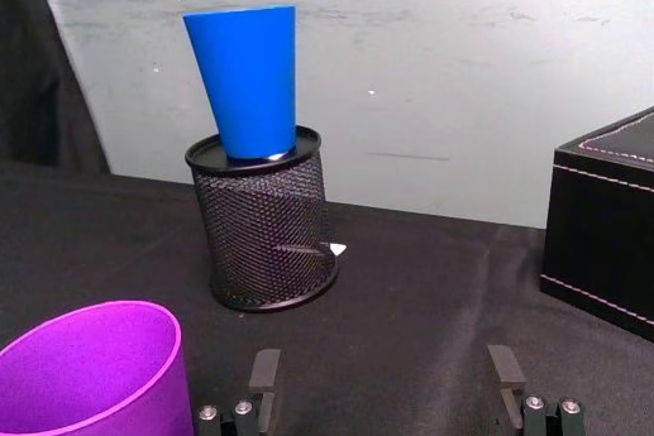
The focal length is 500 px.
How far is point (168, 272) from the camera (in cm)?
37.1
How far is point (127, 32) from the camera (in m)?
0.86
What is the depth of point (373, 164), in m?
0.75
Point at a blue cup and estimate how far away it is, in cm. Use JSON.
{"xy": [242, 46], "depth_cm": 26.2}
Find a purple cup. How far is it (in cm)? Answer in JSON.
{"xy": [82, 405], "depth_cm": 19.1}
